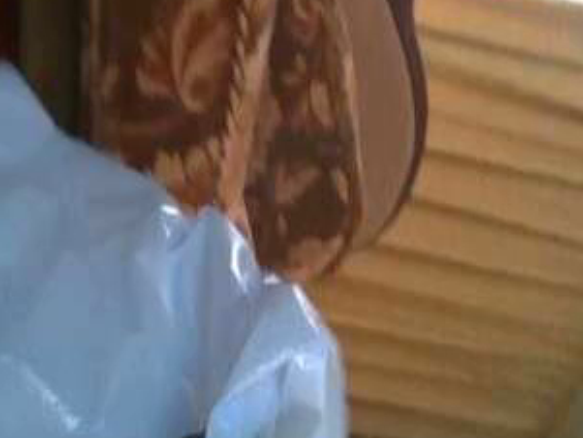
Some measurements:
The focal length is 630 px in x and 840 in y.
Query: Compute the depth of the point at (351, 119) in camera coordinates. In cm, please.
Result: Close to 158.5 centimetres.
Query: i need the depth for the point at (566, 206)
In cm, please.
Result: I'd estimate 274.6 centimetres.
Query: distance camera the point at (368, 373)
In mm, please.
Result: Approximately 3146 millimetres.
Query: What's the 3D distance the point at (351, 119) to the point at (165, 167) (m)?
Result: Best guess: 0.888 metres.
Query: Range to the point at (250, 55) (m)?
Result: Somewhere near 0.742 metres.
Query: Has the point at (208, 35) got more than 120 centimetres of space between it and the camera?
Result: No.
